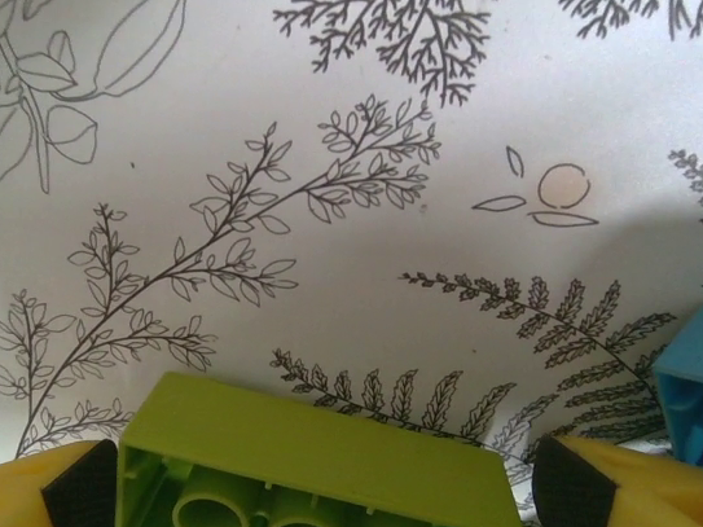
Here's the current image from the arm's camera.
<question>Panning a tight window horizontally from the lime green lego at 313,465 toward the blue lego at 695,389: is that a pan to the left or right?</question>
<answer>right</answer>
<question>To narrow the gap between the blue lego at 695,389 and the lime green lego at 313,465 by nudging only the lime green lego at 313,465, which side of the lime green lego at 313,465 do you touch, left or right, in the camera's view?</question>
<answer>left</answer>
